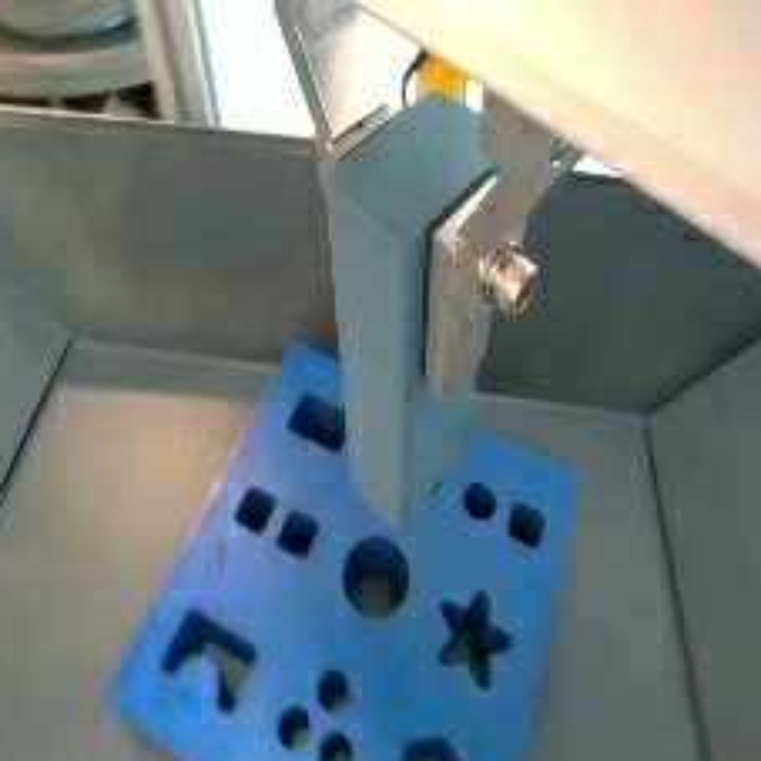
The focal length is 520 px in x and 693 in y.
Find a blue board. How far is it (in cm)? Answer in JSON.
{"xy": [360, 685], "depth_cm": 30.4}
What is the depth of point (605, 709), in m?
0.351
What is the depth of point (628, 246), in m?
0.378
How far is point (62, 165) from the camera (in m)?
0.389
